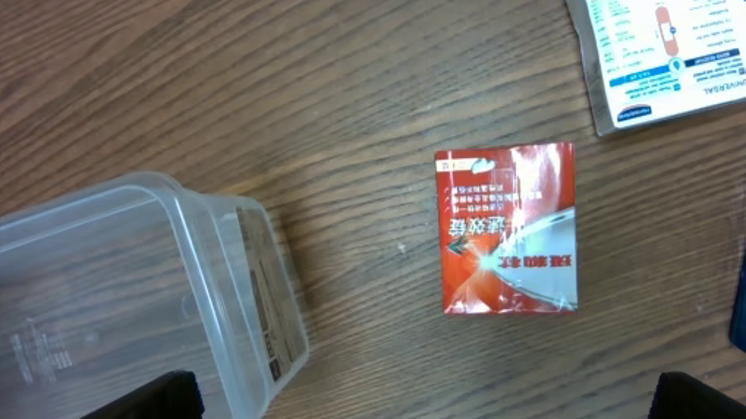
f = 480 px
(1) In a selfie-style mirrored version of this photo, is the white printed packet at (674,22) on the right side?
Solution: No
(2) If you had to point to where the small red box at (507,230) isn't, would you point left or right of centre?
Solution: Left
